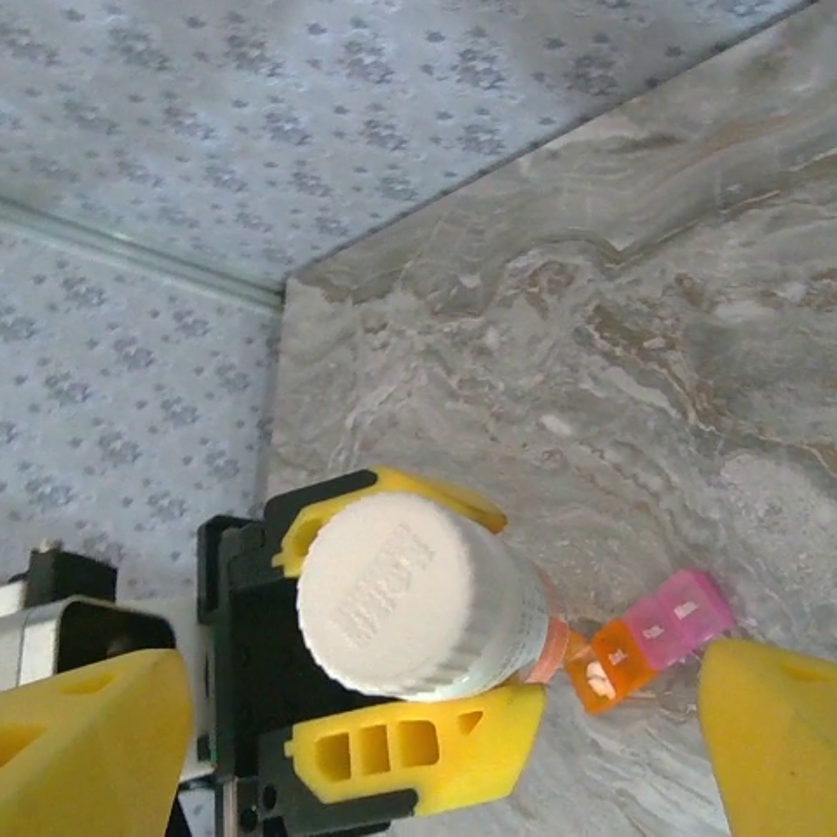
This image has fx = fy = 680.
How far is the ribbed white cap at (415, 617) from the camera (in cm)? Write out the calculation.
Physical span: about 3.8 cm
Endpoints: (379, 693), (463, 517)
Apparent span = sqrt((463 - 379)^2 + (693 - 517)^2) = 195 px
Depth = focal length * physical span / apparent span = 680 * 3.8 / 195 = 13.3 cm
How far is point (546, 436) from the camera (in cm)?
53.3
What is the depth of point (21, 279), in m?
0.74
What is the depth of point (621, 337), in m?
0.50
